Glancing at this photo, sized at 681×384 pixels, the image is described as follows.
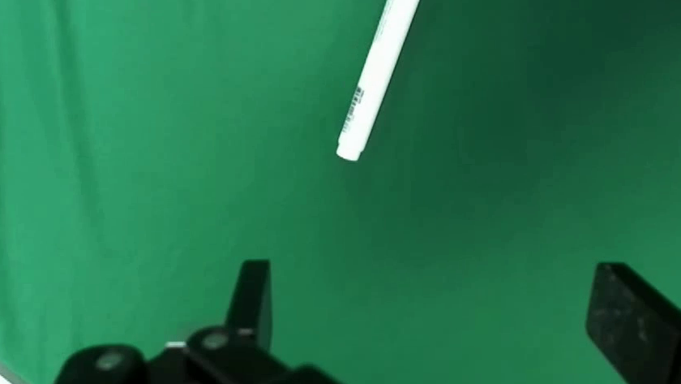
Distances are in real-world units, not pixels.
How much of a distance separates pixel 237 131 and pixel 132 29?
2.97 inches

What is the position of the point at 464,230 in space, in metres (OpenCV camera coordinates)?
(0.073, 0.023, 0.356)

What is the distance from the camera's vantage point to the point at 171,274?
36.0 centimetres

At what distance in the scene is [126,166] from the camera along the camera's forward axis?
336 millimetres

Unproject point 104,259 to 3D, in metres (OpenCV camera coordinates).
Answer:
(-0.143, 0.041, 0.355)

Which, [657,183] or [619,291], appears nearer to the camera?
[619,291]

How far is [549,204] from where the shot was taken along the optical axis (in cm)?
35.2

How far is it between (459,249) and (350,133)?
10.1cm

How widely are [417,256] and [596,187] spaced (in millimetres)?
111

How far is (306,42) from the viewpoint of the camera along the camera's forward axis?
31.7 centimetres

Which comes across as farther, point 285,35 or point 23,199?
point 23,199

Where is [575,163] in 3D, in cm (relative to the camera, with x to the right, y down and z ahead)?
(13.4, -1.6, 34.5)

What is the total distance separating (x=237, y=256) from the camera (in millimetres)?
357

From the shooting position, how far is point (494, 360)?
387 mm

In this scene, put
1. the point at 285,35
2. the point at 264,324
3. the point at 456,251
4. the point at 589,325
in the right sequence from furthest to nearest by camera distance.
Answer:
the point at 456,251 → the point at 285,35 → the point at 589,325 → the point at 264,324

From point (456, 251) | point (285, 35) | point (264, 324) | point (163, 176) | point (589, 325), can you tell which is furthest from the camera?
point (456, 251)

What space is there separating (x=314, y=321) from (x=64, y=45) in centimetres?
21.4

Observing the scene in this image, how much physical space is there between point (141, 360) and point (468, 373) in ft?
1.049

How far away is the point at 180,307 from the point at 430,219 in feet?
0.539

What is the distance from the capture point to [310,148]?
33.6 centimetres

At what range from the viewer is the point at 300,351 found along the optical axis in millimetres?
381

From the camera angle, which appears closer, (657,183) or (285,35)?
(285,35)

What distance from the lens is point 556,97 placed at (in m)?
0.331
